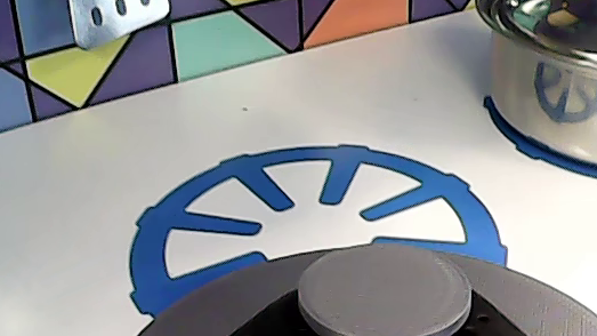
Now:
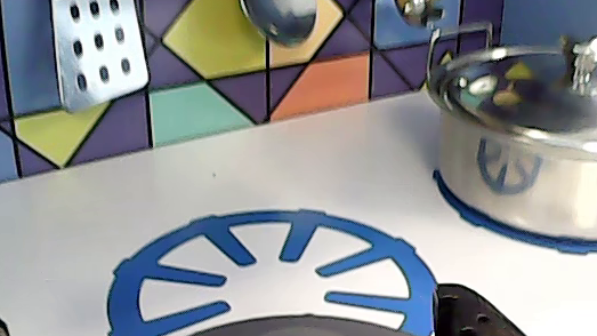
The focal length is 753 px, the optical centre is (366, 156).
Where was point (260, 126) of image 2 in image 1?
[293, 54]
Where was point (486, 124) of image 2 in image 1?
[545, 46]
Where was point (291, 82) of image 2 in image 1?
[325, 7]
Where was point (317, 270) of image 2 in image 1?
[362, 213]
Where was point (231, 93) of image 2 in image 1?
[260, 20]
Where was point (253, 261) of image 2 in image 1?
[291, 205]
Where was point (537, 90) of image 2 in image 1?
[594, 9]
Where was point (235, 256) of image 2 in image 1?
[271, 200]
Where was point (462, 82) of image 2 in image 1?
[514, 1]
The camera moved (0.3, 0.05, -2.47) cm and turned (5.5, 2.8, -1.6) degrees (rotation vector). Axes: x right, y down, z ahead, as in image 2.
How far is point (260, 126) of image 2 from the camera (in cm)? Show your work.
Same point in image 1: (293, 54)
Lens distortion: small
Without the rotation = (293, 54) rotated by (-5.5, -2.8, 1.6) degrees = (258, 124)
Parallax in x = 258 − 260 = -2 px, too small to triangulate
Depth ≈ 35.0 cm
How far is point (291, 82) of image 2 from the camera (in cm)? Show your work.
Same point in image 1: (325, 7)
Lens distortion: small
Without the rotation = (325, 7) rotated by (-5.5, -2.8, 1.6) degrees = (292, 79)
Parallax in y = 79 − 82 = -3 px, too small to triangulate
Depth ≈ 35.6 cm
